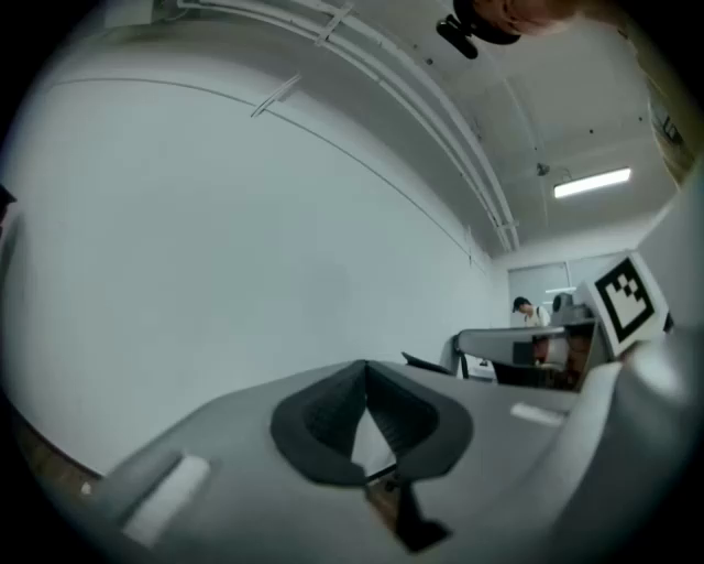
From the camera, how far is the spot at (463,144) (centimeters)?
About 111.5 centimeters.

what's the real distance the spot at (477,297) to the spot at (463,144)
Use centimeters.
About 179.1 centimeters.

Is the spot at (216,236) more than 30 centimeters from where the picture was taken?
Yes.

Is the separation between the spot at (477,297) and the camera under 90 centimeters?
No.

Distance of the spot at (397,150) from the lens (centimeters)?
About 128.1 centimeters.

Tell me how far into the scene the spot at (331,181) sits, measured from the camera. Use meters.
About 0.864 meters.

